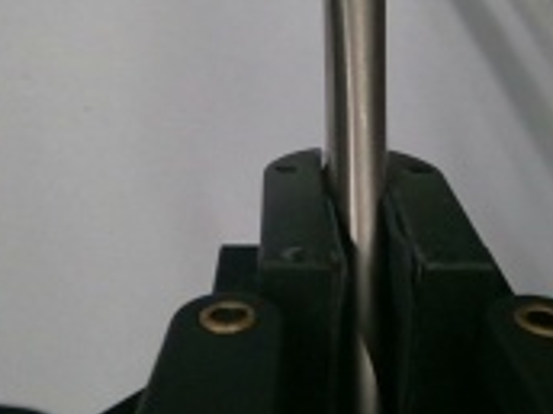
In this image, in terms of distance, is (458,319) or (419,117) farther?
(419,117)

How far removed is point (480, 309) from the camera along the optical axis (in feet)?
0.243

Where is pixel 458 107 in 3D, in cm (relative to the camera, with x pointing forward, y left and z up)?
(18.7, -4.9, 2.7)

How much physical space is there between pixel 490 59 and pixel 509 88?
10 millimetres

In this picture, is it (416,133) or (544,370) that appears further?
(416,133)

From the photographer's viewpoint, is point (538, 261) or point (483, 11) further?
point (483, 11)

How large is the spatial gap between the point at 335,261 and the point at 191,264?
0.104m

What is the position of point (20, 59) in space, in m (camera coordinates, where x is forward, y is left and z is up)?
(0.202, 0.075, 0.044)

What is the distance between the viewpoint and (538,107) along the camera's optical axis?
18.6cm

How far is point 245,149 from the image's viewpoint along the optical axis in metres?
0.187

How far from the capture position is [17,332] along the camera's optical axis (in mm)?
175

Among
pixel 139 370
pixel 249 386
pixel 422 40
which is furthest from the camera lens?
pixel 422 40

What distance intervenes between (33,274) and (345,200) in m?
0.112

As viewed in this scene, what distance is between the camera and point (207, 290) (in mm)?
175

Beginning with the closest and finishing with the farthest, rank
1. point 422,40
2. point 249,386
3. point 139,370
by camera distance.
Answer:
point 249,386 → point 139,370 → point 422,40

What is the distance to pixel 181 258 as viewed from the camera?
178 mm

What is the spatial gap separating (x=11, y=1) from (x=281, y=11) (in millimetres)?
83

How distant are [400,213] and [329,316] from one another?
0.70 inches

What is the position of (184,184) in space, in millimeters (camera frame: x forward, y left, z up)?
(185, 24, 6)

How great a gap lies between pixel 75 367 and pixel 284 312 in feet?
0.359

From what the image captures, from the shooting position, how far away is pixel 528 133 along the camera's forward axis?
0.183 metres

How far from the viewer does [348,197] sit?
0.096m

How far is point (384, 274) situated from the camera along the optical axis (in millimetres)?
90
